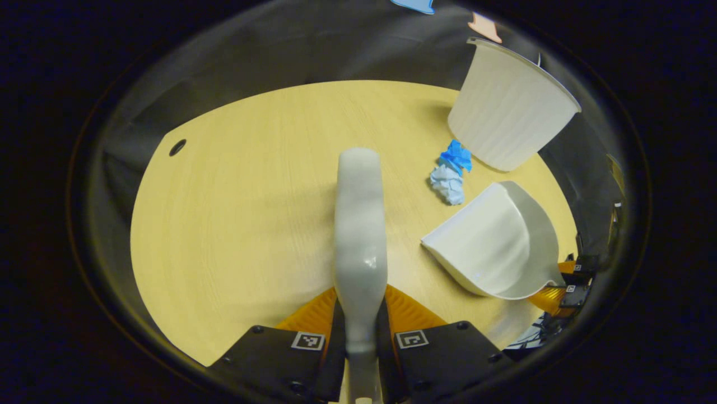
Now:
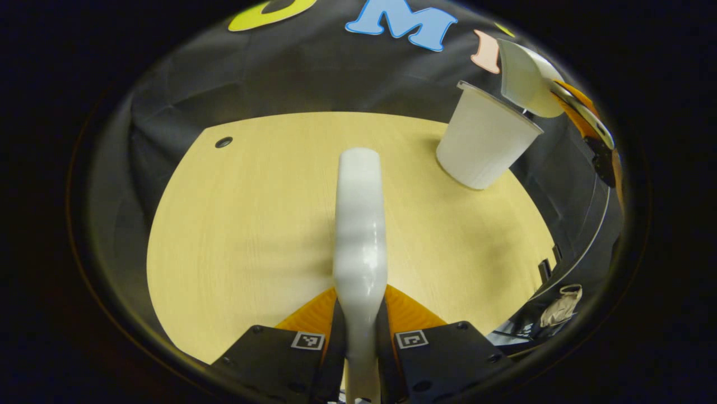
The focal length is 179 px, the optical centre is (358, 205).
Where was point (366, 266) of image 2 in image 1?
moved
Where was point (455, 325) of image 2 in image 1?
on the gripper
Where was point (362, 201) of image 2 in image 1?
moved
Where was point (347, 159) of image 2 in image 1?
moved
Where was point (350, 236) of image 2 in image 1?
moved
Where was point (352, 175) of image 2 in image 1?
moved
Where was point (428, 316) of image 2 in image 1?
on the gripper
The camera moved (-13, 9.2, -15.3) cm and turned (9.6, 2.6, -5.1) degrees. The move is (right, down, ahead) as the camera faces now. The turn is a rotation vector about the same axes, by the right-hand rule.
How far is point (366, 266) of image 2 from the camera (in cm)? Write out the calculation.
Same point in image 1: it moved, so can't triangulate
Estimated depth ≈ 11.0 cm
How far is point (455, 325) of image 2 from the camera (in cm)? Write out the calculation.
Same point in image 1: it moves with the camera, so can't triangulate
Estimated depth ≈ 6.6 cm
